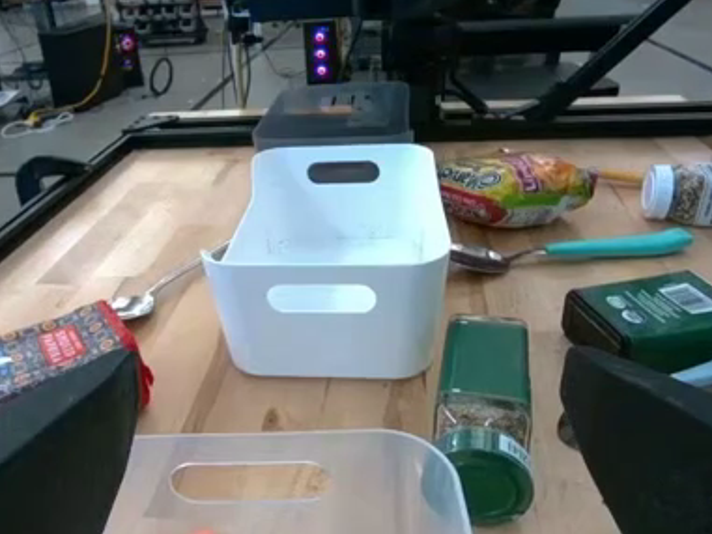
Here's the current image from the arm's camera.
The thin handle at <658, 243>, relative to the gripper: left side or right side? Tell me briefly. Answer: Right for the thin handle at <658, 243>.
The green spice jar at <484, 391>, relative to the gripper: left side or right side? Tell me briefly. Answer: Right for the green spice jar at <484, 391>.
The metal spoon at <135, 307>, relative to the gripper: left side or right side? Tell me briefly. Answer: Left for the metal spoon at <135, 307>.
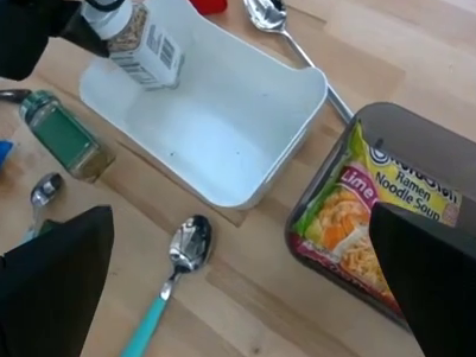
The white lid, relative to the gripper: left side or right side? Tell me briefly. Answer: Left for the white lid.
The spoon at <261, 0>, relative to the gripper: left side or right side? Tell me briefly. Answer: Right for the spoon at <261, 0>.
